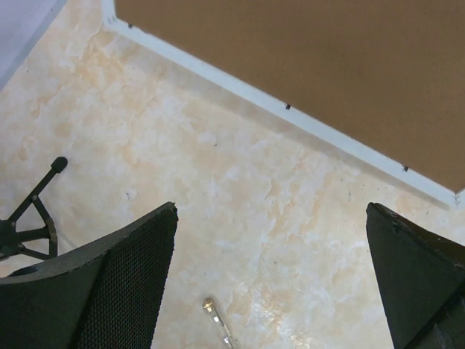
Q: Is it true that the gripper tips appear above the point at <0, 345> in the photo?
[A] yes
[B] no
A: [A]
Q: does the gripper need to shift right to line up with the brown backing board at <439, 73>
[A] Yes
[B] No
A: [A]
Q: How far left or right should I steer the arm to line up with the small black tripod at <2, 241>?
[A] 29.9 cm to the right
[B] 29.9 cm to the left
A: [B]
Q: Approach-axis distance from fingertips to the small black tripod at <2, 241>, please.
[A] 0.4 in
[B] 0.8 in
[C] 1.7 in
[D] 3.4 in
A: [D]
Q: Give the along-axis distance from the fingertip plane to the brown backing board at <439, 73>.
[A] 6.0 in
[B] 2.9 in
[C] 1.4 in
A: [A]
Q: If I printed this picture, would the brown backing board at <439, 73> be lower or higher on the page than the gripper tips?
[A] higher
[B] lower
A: [A]
